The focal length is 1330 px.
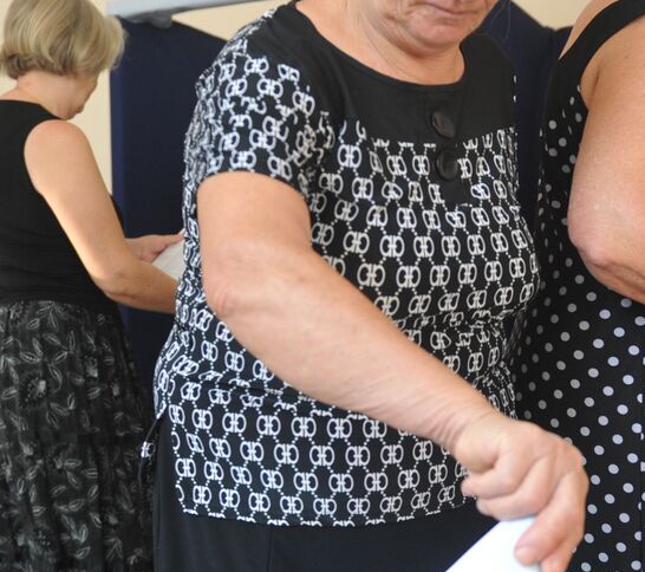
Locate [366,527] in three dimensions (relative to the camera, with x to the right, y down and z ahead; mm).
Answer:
(38, 207, 1134)

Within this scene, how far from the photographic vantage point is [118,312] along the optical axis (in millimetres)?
2650

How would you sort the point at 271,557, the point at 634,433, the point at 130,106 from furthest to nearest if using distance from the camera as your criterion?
the point at 130,106 → the point at 634,433 → the point at 271,557

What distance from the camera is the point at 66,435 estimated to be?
252 centimetres

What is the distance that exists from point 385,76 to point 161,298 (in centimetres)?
138

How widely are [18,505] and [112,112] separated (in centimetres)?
100

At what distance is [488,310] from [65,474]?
1532mm

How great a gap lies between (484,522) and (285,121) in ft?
1.40

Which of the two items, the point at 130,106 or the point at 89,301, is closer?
the point at 89,301

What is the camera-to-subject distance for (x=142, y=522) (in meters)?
2.61

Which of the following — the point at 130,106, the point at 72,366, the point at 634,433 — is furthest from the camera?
the point at 130,106

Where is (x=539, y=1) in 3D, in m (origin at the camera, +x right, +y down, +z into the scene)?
(0.69, -0.91, 4.26)

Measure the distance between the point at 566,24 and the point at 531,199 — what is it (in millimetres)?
1499

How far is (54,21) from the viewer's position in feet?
8.32

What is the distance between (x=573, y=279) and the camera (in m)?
1.42

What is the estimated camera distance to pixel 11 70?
2616 millimetres

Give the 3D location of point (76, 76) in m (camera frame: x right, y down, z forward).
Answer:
(-0.47, -0.40, 2.59)

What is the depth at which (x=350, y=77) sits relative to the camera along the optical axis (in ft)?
3.66

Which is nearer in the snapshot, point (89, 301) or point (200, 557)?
point (200, 557)

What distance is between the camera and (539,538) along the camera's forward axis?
0.81m

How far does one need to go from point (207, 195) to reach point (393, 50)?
0.75 ft

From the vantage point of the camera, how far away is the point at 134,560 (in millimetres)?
2576

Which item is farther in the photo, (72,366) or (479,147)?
(72,366)
